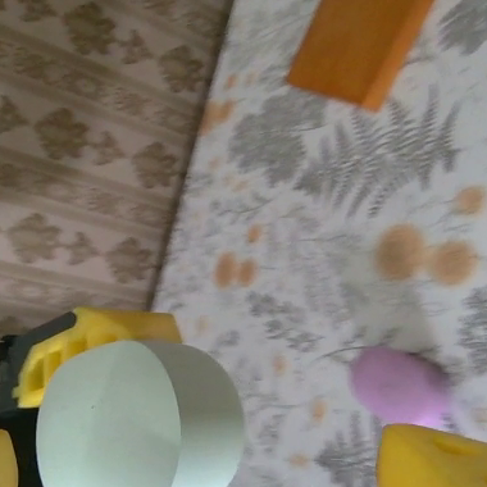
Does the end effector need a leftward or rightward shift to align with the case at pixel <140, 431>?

Left

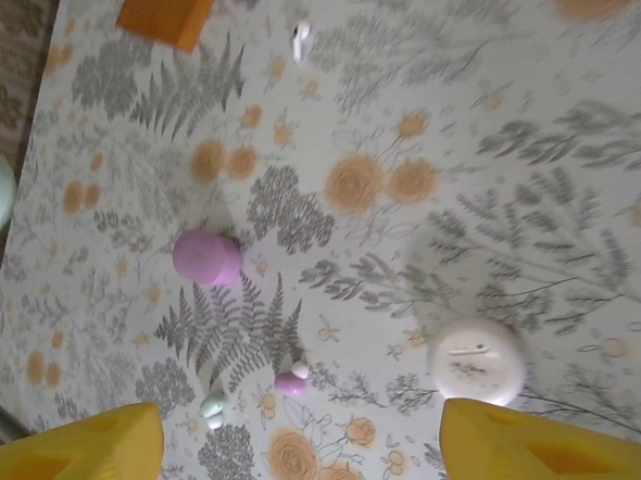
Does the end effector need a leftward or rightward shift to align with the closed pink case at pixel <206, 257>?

Left

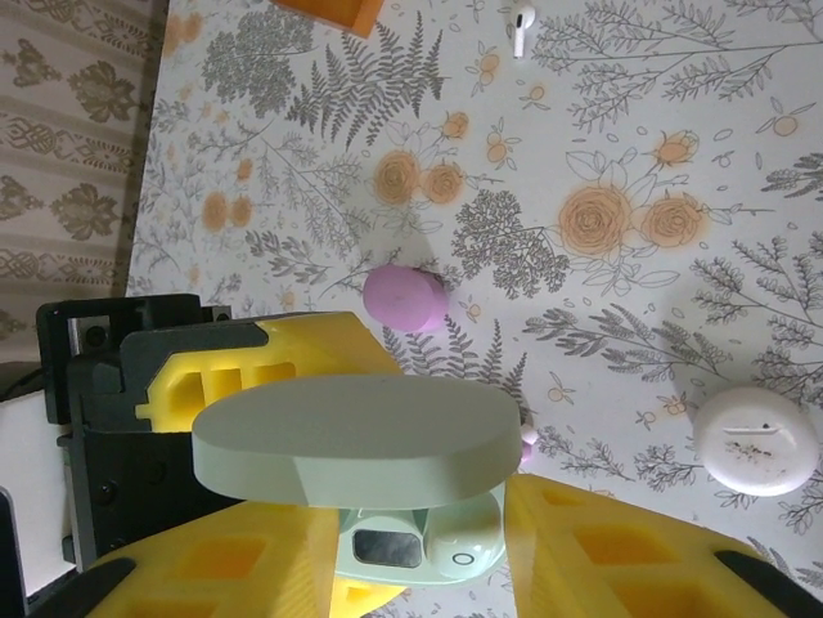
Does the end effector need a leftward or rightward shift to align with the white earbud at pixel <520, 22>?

Right

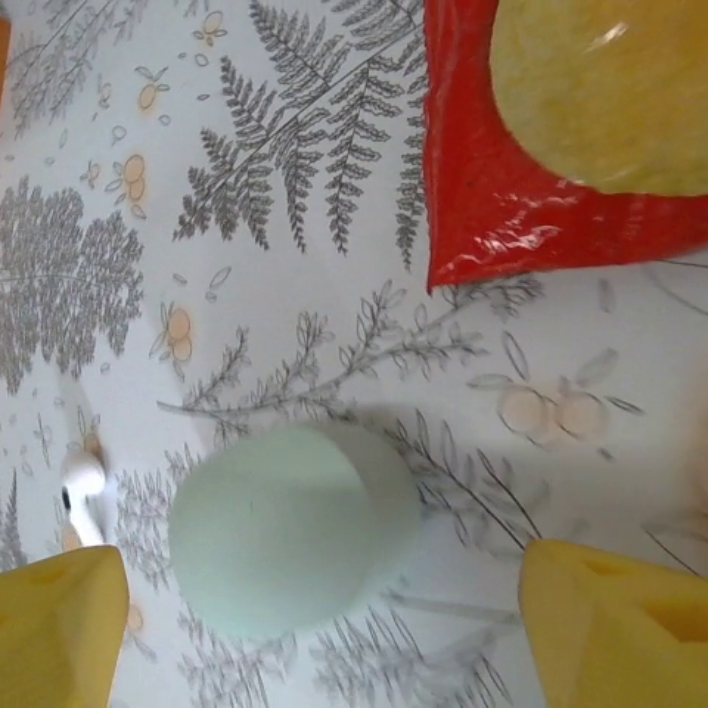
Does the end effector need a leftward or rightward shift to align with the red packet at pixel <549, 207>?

Right

